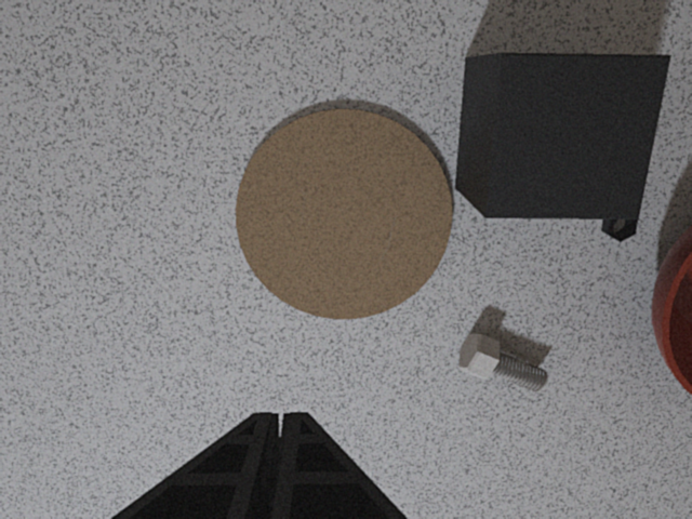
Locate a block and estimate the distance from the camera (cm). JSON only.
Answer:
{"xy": [558, 133], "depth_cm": 17.9}

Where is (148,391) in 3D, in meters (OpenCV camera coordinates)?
(-0.101, 0.068, 0.274)

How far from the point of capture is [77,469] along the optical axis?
0.948 ft

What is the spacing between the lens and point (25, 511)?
0.30 meters

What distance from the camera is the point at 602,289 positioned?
0.846 feet

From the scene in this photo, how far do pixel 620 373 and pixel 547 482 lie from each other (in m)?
0.07

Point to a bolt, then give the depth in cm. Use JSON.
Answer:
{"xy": [489, 360], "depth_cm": 24.9}

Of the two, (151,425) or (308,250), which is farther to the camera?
(151,425)

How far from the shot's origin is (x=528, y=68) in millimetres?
172

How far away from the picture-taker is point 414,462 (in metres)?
0.29

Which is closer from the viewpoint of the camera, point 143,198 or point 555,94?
point 555,94

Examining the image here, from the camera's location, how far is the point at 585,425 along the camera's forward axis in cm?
28.4

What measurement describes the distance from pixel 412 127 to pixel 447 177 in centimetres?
2.8

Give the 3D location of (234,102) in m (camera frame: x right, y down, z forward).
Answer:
(-0.048, -0.067, 0.227)

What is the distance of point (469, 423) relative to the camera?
28.2 centimetres

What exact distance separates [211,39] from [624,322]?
0.23 m

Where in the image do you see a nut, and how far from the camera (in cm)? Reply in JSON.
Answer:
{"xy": [621, 234], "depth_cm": 24.4}

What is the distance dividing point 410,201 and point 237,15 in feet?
0.35

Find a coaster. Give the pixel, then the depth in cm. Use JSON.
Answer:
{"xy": [343, 214], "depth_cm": 24.0}

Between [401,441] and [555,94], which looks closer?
[555,94]

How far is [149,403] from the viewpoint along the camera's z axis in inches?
10.86
